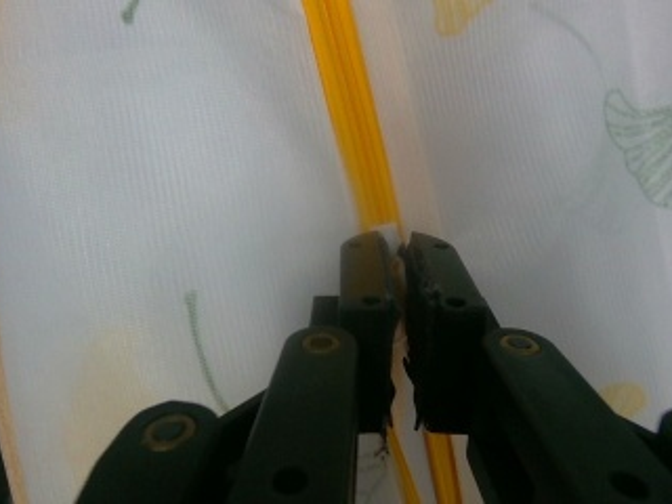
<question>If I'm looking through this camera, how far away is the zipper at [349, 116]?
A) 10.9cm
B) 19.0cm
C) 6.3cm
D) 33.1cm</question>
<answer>A)</answer>
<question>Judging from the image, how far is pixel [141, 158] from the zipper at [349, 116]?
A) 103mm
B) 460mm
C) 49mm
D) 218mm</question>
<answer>C)</answer>
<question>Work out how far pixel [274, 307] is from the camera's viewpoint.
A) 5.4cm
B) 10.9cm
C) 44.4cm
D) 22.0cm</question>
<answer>B)</answer>
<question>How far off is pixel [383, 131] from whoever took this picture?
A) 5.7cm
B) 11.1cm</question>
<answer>B)</answer>
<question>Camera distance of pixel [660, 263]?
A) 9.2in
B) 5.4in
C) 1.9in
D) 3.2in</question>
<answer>B)</answer>
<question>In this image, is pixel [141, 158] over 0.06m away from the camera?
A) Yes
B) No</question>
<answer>A)</answer>
